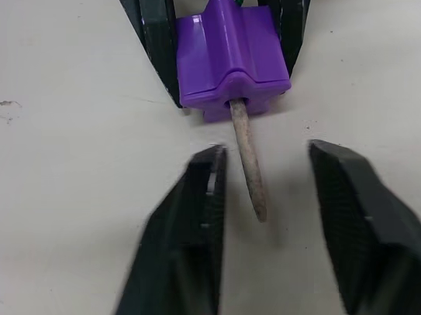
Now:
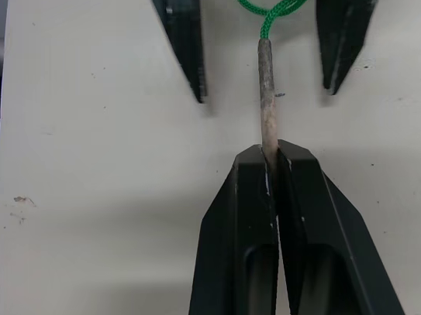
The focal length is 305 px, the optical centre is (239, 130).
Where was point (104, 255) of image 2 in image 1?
[93, 138]
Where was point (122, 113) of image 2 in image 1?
[97, 17]
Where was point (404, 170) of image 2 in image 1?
[360, 29]
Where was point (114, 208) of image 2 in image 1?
[98, 96]
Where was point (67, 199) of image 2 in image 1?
[52, 96]
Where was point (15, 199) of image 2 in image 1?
[1, 103]
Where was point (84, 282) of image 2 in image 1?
[77, 163]
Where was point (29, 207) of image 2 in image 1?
[15, 109]
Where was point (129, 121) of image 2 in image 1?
[104, 22]
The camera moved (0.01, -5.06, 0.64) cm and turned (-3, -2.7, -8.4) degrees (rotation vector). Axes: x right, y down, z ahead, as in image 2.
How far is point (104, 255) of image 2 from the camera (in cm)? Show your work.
In image 1: (93, 138)
Lens distortion: small
Without the rotation = (93, 138) rotated by (3, 2.7, 8.4) degrees = (112, 102)
Shift in y = 102 - 255 = -153 px
Pixels from centre = 102 - 130 = -28 px
Depth = (focal length * move down - pixels from centre * move ahead) / shift = (305 * (-5.06) - (-28) * 0.64) / (-153) = (-1543.3 - (-17.92)) / (-153) = -1525.38 / (-153) = 10.0 cm
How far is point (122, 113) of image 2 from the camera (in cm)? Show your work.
In image 1: (97, 17)
Lens distortion: small
Without the rotation = (97, 17) rotated by (3, 2.7, 8.4) degrees = (130, -18)
Shift in y = -18 - 113 = -131 px
Pixels from centre = -18 - 130 = -148 px
Depth = (focal length * move down - pixels from centre * move ahead) / shift = (305 * (-5.06) - (-148) * 0.64) / (-131) = (-1543.3 - (-94.72)) / (-131) = -1448.58 / (-131) = 11.1 cm
